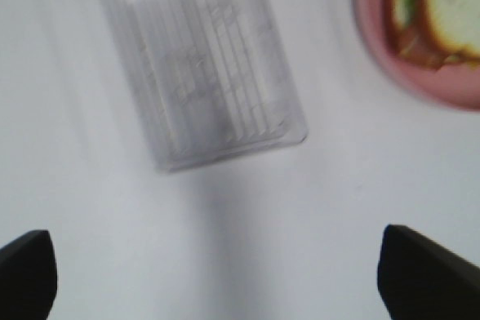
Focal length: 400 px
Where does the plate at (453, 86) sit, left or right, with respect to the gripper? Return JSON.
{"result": "right"}
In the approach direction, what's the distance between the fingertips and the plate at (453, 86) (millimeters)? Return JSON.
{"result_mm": 286}
